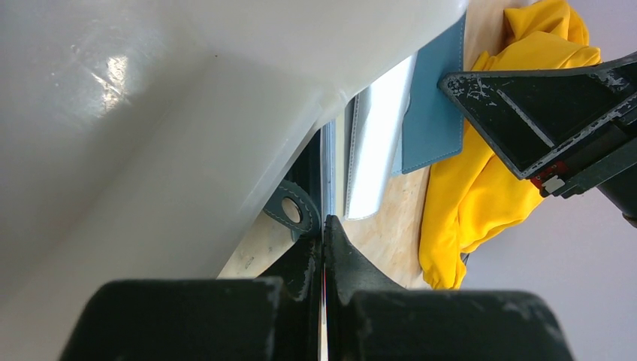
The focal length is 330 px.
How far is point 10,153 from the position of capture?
0.072m

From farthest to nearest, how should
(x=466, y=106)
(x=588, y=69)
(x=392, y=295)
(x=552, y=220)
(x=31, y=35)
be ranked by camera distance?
(x=552, y=220), (x=466, y=106), (x=588, y=69), (x=31, y=35), (x=392, y=295)

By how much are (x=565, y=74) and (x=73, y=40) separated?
0.213 meters

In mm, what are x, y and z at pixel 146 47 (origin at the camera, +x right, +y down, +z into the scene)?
(-48, -36, 88)

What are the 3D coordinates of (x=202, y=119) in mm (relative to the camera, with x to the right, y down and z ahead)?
(-32, -16, 86)

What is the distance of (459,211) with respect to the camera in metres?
0.329

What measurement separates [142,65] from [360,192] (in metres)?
0.113

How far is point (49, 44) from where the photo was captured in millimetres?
72

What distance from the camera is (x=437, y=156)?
23.2cm

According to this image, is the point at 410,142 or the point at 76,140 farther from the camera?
the point at 410,142

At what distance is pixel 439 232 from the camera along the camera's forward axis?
0.322 m

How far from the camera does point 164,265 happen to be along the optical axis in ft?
0.249

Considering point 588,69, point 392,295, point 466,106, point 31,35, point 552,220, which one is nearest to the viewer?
point 392,295

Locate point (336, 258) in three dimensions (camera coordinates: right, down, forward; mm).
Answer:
(4, 23, 96)

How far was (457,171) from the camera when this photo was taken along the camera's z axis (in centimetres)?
29.6

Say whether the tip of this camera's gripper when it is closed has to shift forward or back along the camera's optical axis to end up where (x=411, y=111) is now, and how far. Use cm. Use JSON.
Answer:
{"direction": "forward", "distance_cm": 5.7}

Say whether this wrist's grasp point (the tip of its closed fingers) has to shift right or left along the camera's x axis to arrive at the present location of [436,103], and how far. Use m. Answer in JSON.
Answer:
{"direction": "right", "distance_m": 0.075}

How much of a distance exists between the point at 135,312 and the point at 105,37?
0.076m

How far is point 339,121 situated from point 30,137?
106 mm

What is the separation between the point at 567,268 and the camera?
57.8cm

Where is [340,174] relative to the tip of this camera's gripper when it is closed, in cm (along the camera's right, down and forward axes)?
(0.8, -2.2, 0.9)

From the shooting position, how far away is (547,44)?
11.09 inches

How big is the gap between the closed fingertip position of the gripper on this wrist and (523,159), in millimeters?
128

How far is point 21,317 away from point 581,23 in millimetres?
519

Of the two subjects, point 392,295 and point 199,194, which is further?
point 199,194

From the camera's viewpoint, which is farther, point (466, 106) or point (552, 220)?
point (552, 220)

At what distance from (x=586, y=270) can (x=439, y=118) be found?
546 mm
